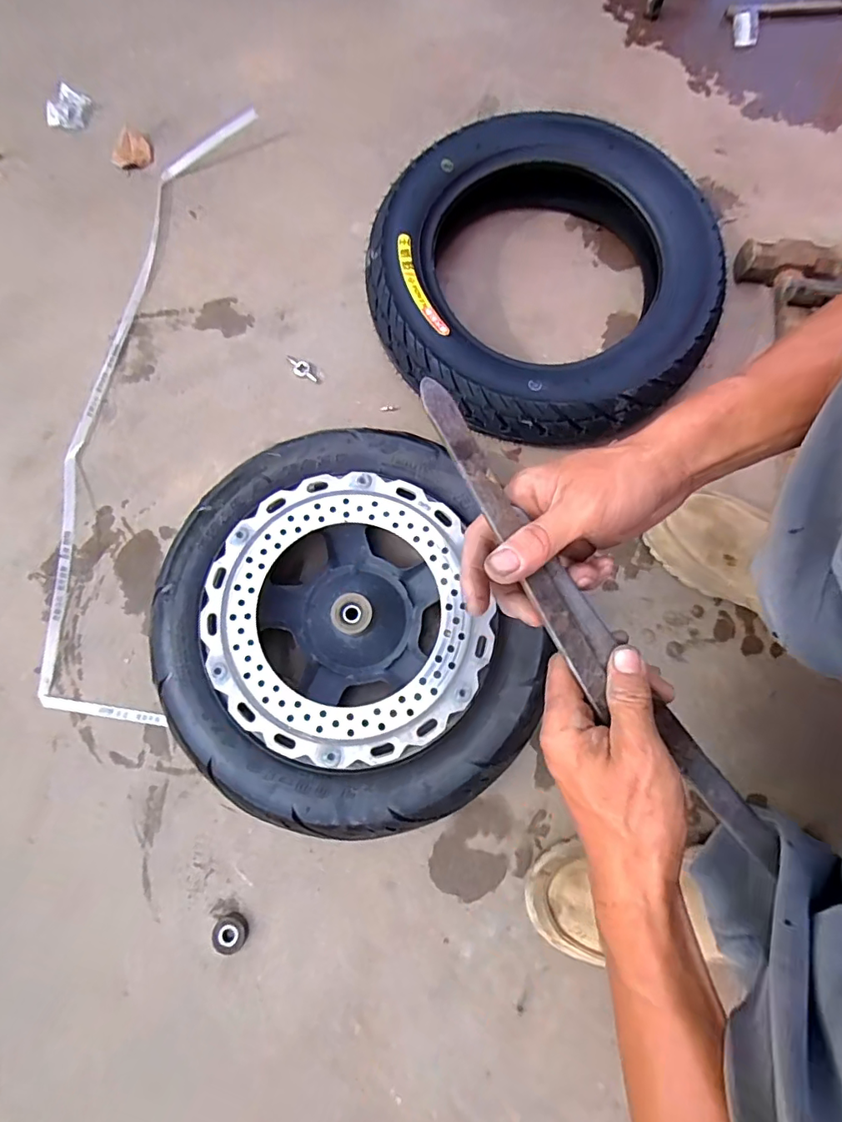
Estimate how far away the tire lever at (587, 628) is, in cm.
31.9
